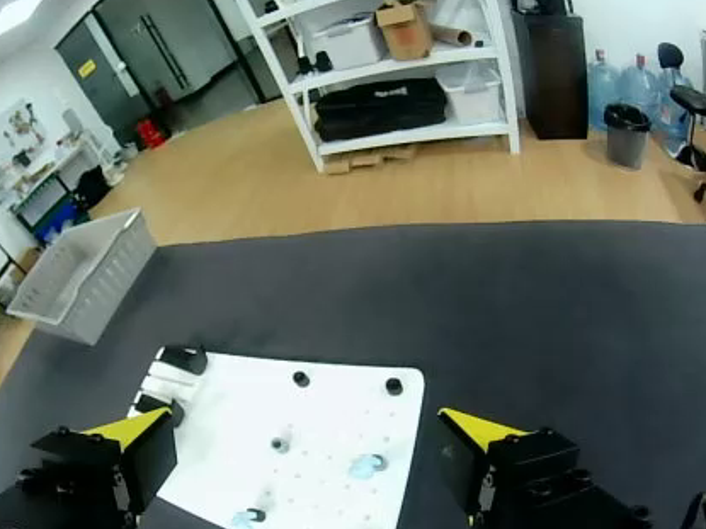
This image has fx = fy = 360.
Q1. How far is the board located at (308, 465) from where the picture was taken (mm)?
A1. 240 millimetres.

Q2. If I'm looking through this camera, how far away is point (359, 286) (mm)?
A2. 361 millimetres.

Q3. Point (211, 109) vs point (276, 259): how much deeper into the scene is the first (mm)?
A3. 3349 millimetres.

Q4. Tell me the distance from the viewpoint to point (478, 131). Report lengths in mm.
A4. 1688 millimetres.

